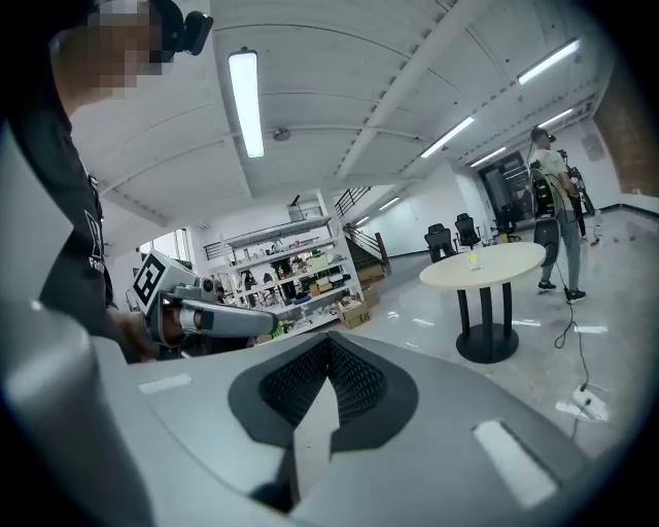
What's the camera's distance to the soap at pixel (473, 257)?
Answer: Roughly 0.88 metres from the viewpoint.
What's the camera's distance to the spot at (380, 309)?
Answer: Roughly 2.69 metres from the viewpoint.
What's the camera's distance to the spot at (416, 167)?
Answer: Roughly 3.57 metres from the viewpoint.
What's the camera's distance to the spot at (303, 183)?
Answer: Roughly 3.17 metres from the viewpoint.
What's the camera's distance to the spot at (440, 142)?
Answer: Roughly 2.07 metres from the viewpoint.
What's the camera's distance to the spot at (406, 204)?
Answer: Roughly 5.58 metres from the viewpoint.
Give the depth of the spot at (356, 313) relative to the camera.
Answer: Looks like 2.37 metres.
